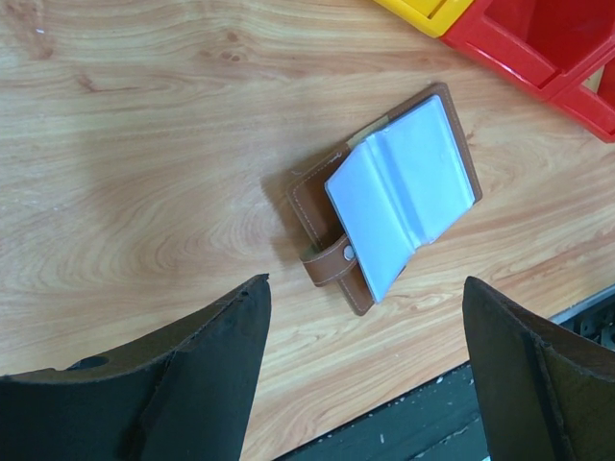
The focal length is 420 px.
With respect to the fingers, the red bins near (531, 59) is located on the right.
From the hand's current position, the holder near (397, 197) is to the right.
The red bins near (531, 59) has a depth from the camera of thirty centimetres.
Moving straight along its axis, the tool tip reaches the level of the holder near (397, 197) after thirteen centimetres.
